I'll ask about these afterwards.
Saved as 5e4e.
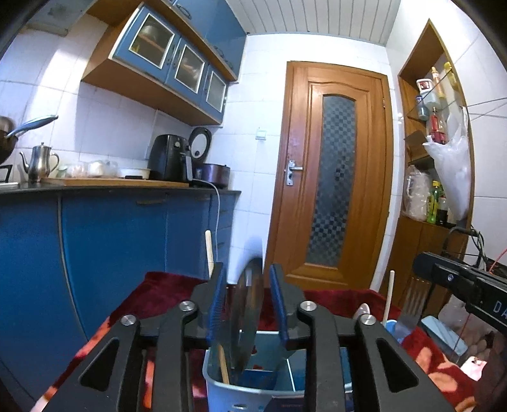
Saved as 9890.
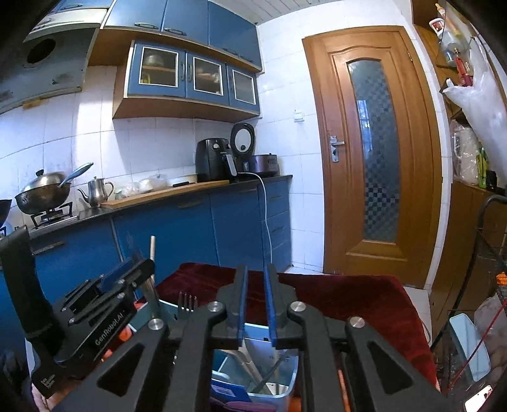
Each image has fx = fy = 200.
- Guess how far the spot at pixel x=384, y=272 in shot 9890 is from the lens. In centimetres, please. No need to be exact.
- roughly 115cm
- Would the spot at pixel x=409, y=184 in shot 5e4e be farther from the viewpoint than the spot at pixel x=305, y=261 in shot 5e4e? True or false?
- false
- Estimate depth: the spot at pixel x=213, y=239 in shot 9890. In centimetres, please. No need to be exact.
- roughly 95cm
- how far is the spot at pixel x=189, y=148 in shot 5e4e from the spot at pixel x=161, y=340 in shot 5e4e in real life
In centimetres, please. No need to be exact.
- roughly 119cm
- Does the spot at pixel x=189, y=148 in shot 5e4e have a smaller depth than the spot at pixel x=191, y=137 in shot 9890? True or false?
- true
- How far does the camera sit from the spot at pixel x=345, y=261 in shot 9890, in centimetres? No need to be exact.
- roughly 132cm
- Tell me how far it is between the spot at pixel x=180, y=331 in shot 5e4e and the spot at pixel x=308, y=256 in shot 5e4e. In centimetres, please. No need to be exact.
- roughly 142cm
